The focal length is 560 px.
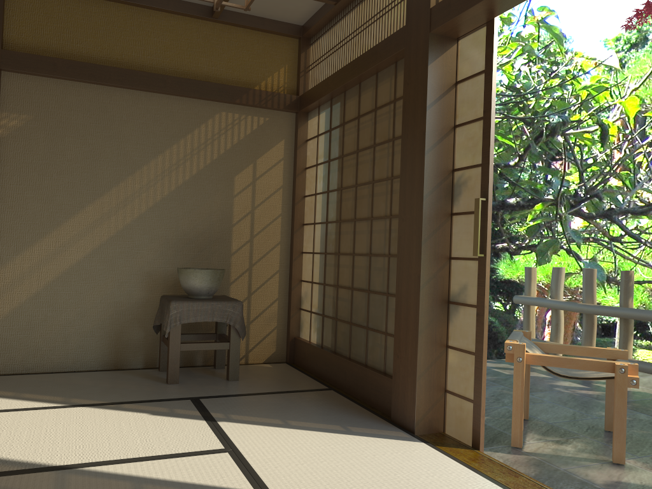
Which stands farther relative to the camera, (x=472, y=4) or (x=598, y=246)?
(x=598, y=246)

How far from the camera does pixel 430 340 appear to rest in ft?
10.3

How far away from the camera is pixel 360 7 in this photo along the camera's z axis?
4.16m

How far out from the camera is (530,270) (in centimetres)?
617

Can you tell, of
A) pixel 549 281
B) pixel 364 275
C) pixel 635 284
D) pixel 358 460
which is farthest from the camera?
pixel 549 281

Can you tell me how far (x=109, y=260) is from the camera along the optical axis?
4453 mm

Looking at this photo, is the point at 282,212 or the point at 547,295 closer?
the point at 282,212

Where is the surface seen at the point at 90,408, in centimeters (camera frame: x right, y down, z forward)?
(-139, 97, 334)

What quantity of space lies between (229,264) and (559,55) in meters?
6.47

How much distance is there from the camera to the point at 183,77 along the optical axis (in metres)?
4.68

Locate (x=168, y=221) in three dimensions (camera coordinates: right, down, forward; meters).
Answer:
(-1.29, -0.19, 4.63)

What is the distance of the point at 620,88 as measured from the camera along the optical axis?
26.4 ft

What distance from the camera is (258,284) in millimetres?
4941

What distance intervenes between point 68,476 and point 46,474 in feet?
0.32

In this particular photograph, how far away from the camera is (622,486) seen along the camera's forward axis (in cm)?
275

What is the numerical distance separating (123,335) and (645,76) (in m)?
7.56

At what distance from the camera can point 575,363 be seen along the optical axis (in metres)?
3.20

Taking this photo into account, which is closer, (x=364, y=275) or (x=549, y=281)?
(x=364, y=275)

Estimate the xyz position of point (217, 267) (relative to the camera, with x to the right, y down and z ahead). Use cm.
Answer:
(-92, 19, 480)

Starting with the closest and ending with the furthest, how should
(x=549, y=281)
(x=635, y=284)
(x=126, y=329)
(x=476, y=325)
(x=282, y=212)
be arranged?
(x=476, y=325) < (x=126, y=329) < (x=282, y=212) < (x=635, y=284) < (x=549, y=281)

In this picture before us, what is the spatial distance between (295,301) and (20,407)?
2.32 m

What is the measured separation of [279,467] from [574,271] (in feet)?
22.9

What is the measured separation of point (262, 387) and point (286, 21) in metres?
3.12
